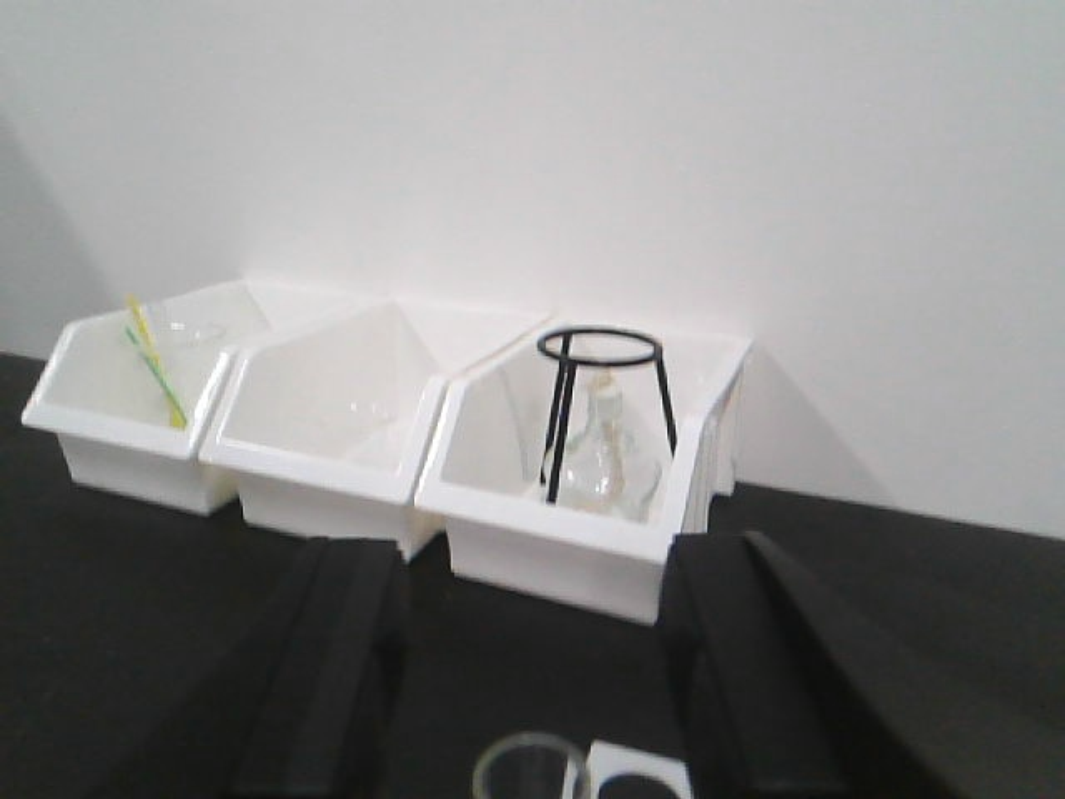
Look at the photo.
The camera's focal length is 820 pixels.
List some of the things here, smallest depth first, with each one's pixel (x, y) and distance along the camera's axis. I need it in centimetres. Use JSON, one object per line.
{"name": "white block", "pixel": [606, 761], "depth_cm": 23.9}
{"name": "clear glass bottle", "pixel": [604, 470], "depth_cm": 52.8}
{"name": "white plastic bin", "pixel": [481, 471], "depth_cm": 53.0}
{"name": "black ring stand", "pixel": [554, 345], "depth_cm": 56.3}
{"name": "white plastic bin", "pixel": [325, 430], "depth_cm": 61.8}
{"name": "white plastic bin", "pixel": [108, 413], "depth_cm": 62.8}

